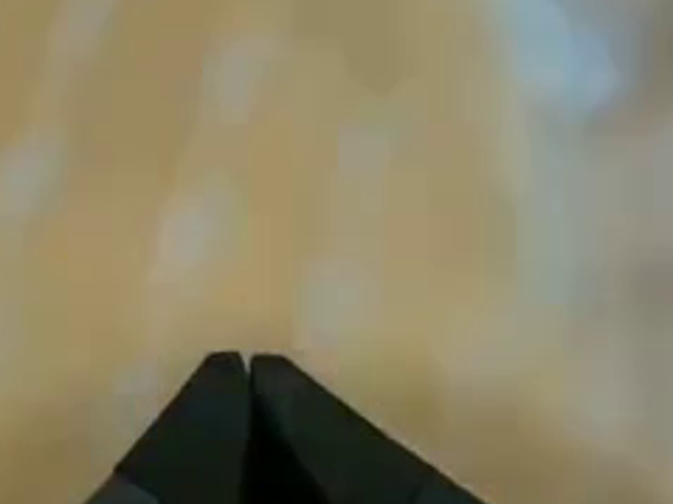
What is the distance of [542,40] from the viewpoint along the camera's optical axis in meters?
0.329

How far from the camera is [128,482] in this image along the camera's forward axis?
71 mm

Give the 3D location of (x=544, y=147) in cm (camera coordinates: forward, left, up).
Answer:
(30.4, -6.4, 3.3)

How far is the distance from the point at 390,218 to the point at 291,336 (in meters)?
0.051

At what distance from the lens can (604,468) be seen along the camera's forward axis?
259mm

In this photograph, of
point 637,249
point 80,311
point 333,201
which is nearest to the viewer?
point 80,311

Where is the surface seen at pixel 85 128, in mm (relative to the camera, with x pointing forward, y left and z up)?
(214, 61, 30)

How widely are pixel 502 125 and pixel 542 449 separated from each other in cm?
10.2

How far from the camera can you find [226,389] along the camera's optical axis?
9.3 cm

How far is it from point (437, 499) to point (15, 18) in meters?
0.185

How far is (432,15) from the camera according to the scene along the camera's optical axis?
302mm

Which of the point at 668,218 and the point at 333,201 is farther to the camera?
the point at 668,218

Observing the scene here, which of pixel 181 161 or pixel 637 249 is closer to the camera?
pixel 181 161

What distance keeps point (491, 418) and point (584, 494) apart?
3.2 cm

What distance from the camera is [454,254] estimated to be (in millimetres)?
263

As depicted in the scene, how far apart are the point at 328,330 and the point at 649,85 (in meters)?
0.184

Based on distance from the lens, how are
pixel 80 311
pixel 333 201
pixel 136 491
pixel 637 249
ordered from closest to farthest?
pixel 136 491 → pixel 80 311 → pixel 333 201 → pixel 637 249

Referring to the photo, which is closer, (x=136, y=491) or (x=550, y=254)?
(x=136, y=491)

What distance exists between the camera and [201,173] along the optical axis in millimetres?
227

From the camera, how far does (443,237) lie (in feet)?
0.861

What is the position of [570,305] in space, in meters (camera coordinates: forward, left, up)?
(0.280, -0.065, -0.015)

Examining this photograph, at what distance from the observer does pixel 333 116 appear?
259mm

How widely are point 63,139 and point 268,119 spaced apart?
0.060 metres
